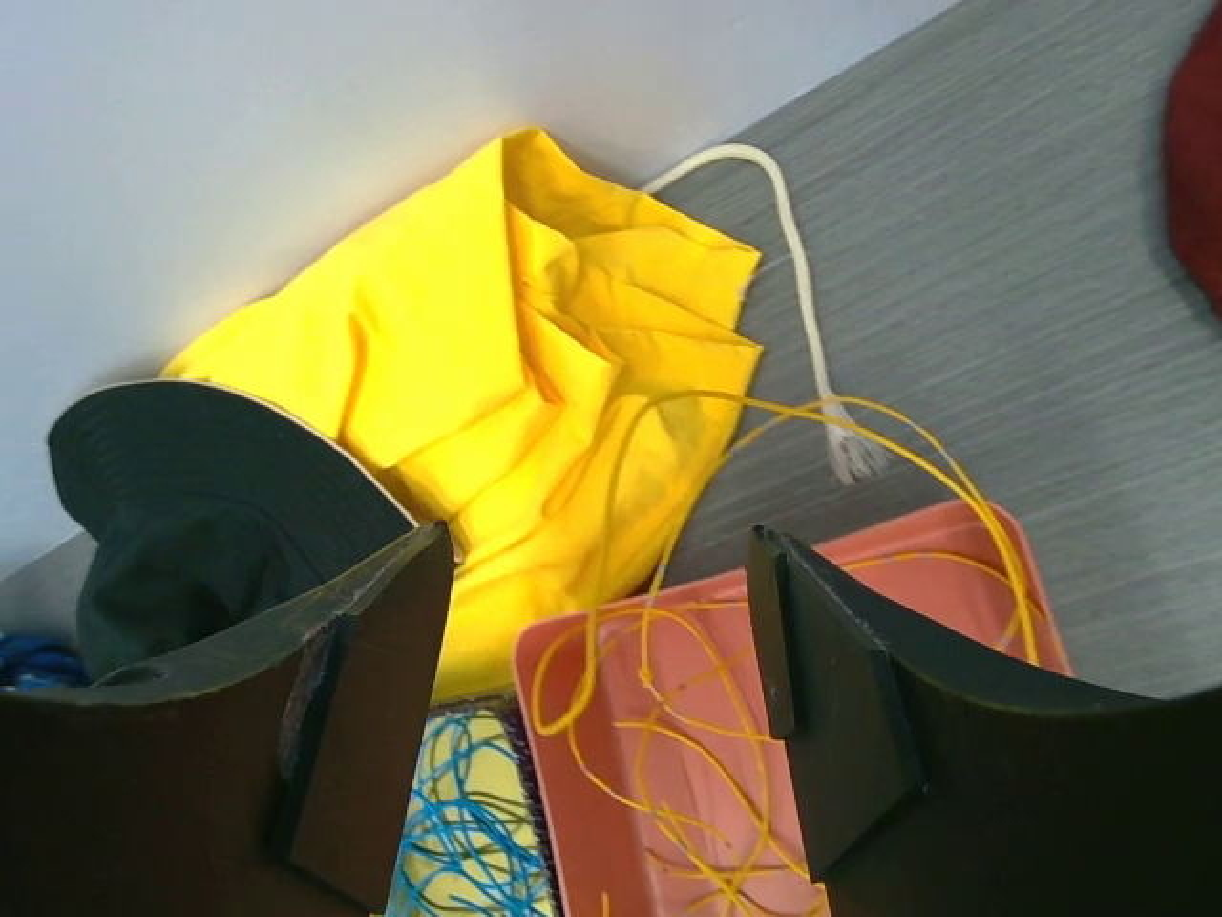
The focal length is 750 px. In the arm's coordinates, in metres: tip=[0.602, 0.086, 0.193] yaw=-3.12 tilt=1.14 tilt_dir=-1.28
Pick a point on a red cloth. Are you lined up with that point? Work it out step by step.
Red cloth: at (1194, 106)
Spot straight below the gripper: (820, 577)
Offset right in the picture ≈ 0.133 m
Offset up in the picture ≈ 0.146 m
Picture right, in the arm's axes = (cos(yaw), sin(yaw)) = (cos(-3.12), sin(-3.12)) = (-1.000, -0.022)
Picture up, in the arm's axes = (-sin(yaw), cos(yaw)) = (0.022, -1.000)
Move = offset right × picture right + offset up × picture up = 0.133 × (-1.000, -0.022) + 0.146 × (0.022, -1.000) = (-0.130, -0.149) m
Goal = tip + move = (0.602, 0.086) + (-0.130, -0.149) = (0.472, -0.063) m
Length of the move = √((-0.130)² + (-0.149)²) = 0.198 m
Lined up (within 0.02 m)? 0.198 ≥ 0.02, so no
